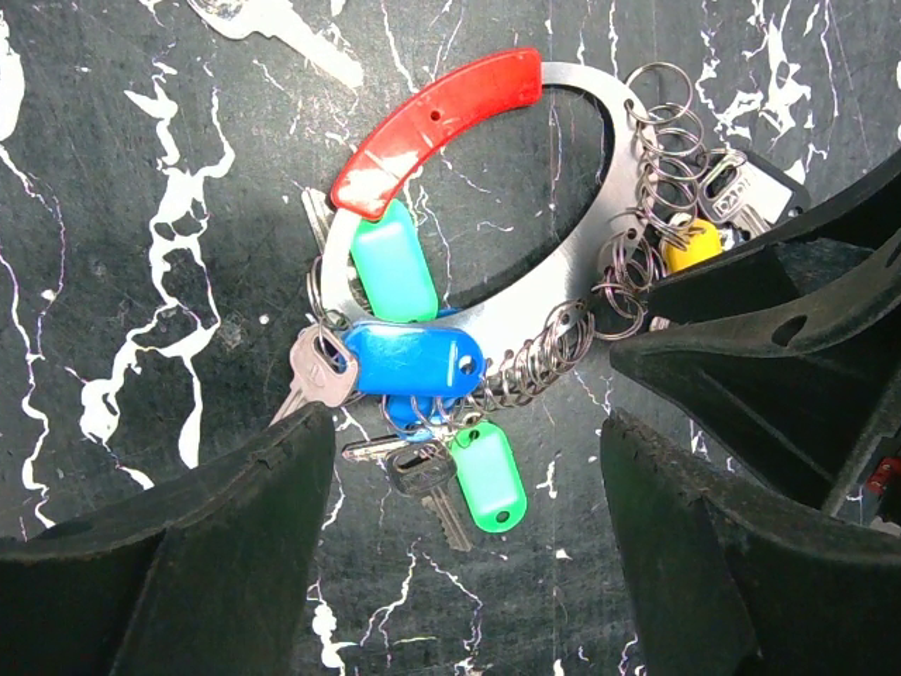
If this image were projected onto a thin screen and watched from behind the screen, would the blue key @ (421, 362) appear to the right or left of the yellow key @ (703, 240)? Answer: Right
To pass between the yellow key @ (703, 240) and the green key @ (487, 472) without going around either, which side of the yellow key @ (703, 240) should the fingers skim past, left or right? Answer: Left
